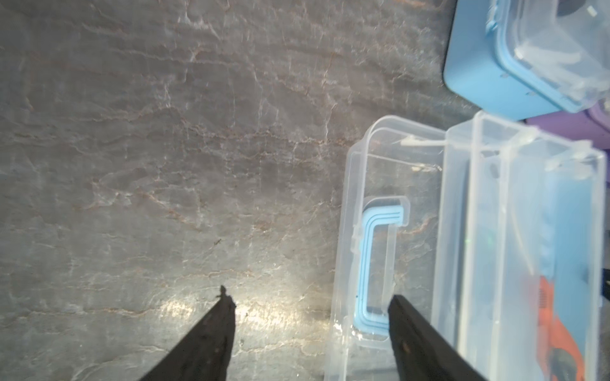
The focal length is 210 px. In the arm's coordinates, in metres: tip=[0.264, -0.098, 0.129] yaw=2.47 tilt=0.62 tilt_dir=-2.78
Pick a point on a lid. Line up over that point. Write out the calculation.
Lid: pixel (553, 35)
Going straight down, the gripper lands at: (265, 251)
Offset right in the picture ≈ 0.244 m
Offset up in the picture ≈ 0.185 m
Picture right, in the arm's axes = (cos(yaw), sin(yaw)) = (cos(2.47), sin(2.47)) = (-0.783, 0.622)
Picture up, in the arm's axes = (-sin(yaw), cos(yaw)) = (-0.622, -0.783)
Move = offset right × picture right + offset up × picture up = 0.244 × (-0.783, 0.622) + 0.185 × (-0.622, -0.783) = (-0.306, 0.007) m
Target = tip + move = (0.264, -0.098) + (-0.306, 0.007) = (-0.042, -0.091) m
Length of the move = √((-0.306)² + 0.007²) = 0.306 m
Already lined up (within 0.02 m)? 0.306 ≥ 0.02, so no
